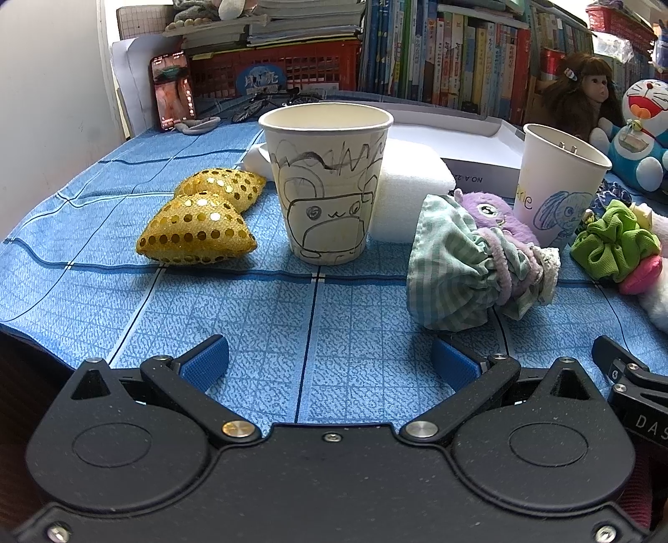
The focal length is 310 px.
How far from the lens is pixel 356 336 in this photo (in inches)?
6.34

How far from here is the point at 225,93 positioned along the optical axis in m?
0.55

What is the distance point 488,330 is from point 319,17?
573 millimetres

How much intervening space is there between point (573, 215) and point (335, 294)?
0.611ft

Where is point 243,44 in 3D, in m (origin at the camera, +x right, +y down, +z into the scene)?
(-0.174, -0.428, 0.478)

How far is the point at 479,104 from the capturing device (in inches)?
22.54

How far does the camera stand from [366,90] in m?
0.55

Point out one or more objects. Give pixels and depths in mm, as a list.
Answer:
- green check pouch [459,267]: 139 mm
- red crate [272,71]: 521 mm
- white foam block [409,196]: 188 mm
- table [234,309]: 173 mm
- phone [173,90]: 477 mm
- bear cup [328,184]: 162 mm

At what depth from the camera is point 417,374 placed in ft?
0.47

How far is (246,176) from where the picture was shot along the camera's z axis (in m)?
0.25

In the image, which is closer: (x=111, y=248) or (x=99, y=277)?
(x=99, y=277)

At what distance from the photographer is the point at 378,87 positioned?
0.55 m

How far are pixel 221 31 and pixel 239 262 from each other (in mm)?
550

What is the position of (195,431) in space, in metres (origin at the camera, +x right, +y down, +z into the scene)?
(-0.029, 0.036, 0.055)

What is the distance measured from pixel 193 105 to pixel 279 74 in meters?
0.18

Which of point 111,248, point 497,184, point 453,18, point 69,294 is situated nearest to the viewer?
point 69,294

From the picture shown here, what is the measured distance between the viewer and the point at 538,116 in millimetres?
517

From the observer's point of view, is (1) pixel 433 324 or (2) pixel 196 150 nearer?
(1) pixel 433 324
